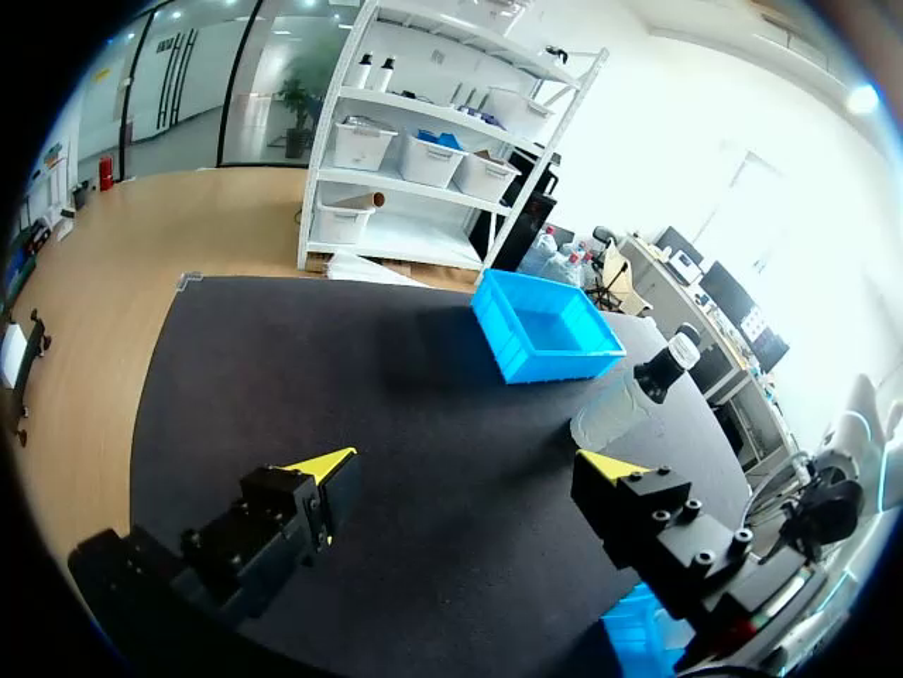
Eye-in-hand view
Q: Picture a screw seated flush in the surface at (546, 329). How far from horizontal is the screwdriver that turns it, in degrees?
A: 89°
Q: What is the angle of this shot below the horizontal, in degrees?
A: 42°
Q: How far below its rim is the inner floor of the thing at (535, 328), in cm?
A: 6.7 cm
